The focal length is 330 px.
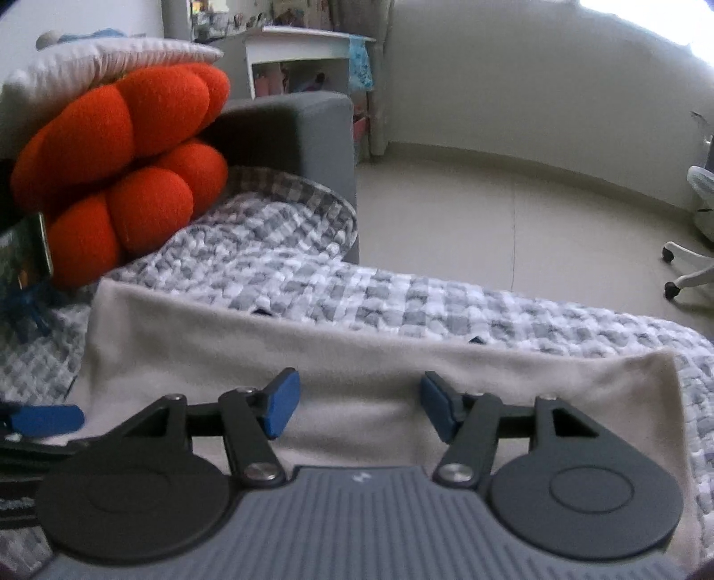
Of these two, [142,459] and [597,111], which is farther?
[597,111]

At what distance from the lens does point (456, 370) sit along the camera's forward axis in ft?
0.542

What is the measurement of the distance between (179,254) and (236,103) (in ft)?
1.132

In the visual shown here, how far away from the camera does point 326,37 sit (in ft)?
3.431

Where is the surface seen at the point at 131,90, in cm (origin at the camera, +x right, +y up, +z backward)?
(-26.4, 23.9, -26.2)

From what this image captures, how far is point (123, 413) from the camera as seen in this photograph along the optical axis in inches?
6.13

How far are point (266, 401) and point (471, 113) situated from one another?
193.2cm

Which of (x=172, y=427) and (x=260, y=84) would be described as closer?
(x=172, y=427)

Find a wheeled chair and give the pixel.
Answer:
[695, 276]

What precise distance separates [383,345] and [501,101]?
1848 mm

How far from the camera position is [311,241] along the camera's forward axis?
0.460m

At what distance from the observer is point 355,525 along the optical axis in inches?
1.70

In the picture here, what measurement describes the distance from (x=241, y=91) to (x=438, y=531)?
1.135m

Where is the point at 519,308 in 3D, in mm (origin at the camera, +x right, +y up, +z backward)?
(135, -11, -254)

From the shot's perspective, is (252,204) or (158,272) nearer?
(158,272)

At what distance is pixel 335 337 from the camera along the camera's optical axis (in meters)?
0.184

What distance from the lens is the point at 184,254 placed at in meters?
0.335

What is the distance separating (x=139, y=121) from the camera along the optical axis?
0.921ft
